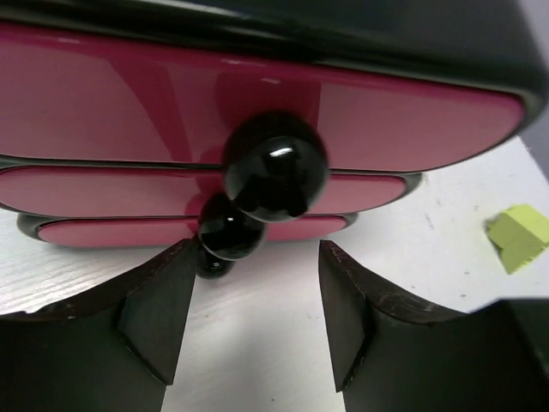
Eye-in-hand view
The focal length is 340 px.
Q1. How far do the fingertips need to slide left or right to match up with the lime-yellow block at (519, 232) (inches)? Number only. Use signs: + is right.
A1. 8.9

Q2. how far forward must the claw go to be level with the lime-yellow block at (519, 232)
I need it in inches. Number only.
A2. 3.6

